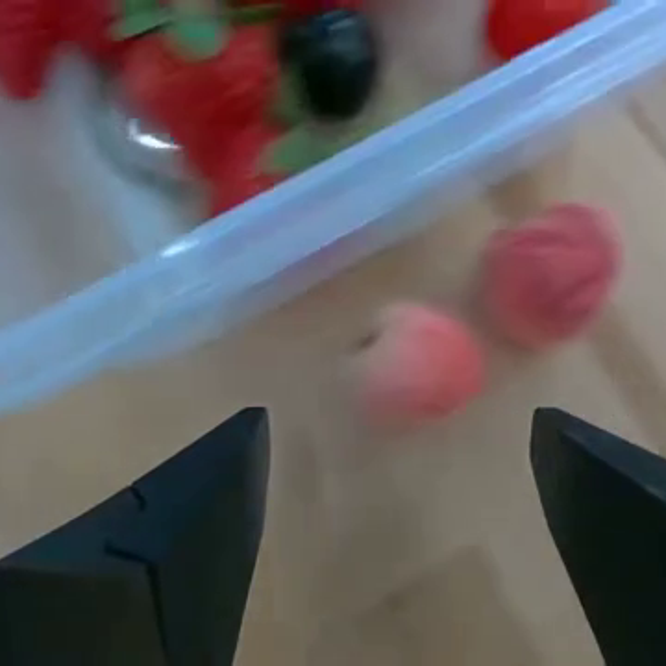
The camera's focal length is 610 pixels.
Which way would a fan aimed from the strawberry near x=6, y=28 at the dark cherry near x=328, y=43 push the air, left or right as seen by the camera? Return JSON. -> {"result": "right"}
If a visual-servo error is the strawberry near x=6, y=28's pixel position minus the dark cherry near x=328, y=43's, does the x part of that error point right or left? Return JSON. -> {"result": "left"}
